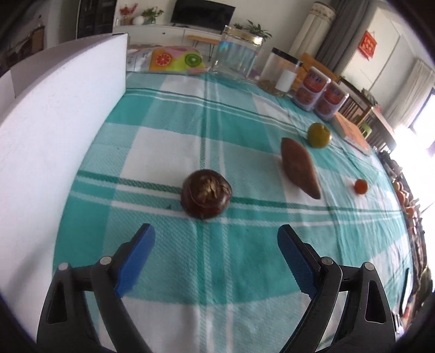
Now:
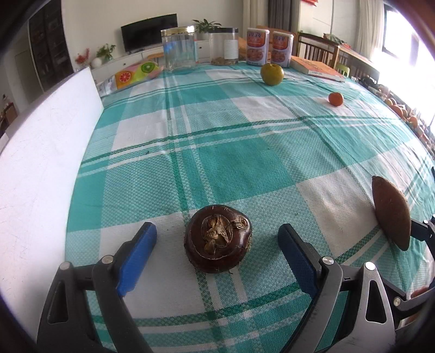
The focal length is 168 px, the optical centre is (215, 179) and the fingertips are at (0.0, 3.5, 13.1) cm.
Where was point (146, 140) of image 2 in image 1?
[169, 182]
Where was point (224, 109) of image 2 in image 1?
[265, 170]
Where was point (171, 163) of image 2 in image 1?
[196, 238]
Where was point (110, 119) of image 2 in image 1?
[128, 115]
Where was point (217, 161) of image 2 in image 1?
[245, 250]
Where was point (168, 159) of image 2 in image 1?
[194, 230]
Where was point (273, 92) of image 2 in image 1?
[312, 158]
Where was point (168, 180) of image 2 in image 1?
[189, 262]
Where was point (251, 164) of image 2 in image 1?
[274, 263]
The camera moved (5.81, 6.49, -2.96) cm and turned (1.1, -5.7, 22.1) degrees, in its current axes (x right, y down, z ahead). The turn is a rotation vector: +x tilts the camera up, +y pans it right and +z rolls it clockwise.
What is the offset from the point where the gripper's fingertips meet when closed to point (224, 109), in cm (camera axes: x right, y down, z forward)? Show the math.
Same point in image 1: (265, 170)
Lens distortion: small
Without the rotation = (265, 170) rotated by (-1.1, 5.7, -22.1) degrees = (276, 151)
Parallax in x = 276 - 224 = 52 px
Pixels from centre = 276 - 215 = 61 px
Depth = (focal length · move right - pixels from centre · move ahead) / parallax = (168 · 5.81 - 61 · (-2.96)) / 52 = (976.08 - (-180.56)) / 52 = 1156.64 / 52 = 22.2 cm
Right of the camera ≈ 1.2 cm
Down from the camera ≈ -10.0 cm
Offset = (right, down, depth) - fingertips = (1.2, -10.0, 22.2) - (0.0, 3.5, 13.1) = (1.2, -13.5, 9.1) cm
Between the fingers? no
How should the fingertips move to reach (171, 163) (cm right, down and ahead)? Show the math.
Same point in image 1: (196, 238)
Lens distortion: small
Without the rotation = (196, 238) rotated by (-1.1, 5.7, -22.1) degrees = (237, 241)
Parallax in y = 241 - 163 = 78 px
Pixels from centre = 241 - 179 = 62 px
Depth = (focal length · move down - pixels from centre · move ahead) / parallax = (168 · 6.49 - 62 · (-2.96)) / 78 = (1090.32 - (-183.52)) / 78 = 1273.84 / 78 = 16.3 cm
Right of the camera = (x - centre x) · depth / focal length = (171 - 215) · 16.3 / 168 = -4.3 cm
Down from the camera = (y - centre y) · depth / focal length = (163 - 179) · 16.3 / 168 = -1.6 cm
Offset = (right, down, depth) - fingertips = (-4.3, -1.6, 16.3) - (0.0, 3.5, 13.1) = (-4.3, -5.1, 3.2) cm
Between the fingers? no
